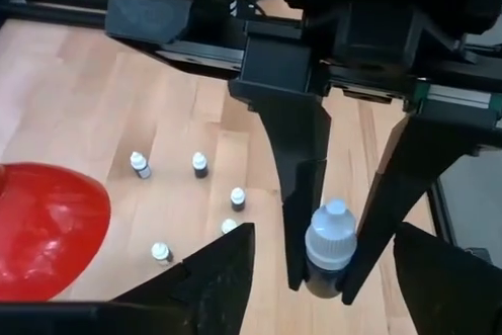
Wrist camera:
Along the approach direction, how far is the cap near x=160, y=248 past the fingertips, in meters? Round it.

0.23 m

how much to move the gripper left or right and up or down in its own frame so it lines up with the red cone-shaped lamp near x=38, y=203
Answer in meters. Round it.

left by 0.19 m / down by 0.04 m

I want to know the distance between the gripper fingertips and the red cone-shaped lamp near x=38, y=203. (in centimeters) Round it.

22 cm

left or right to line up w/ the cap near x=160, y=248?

left

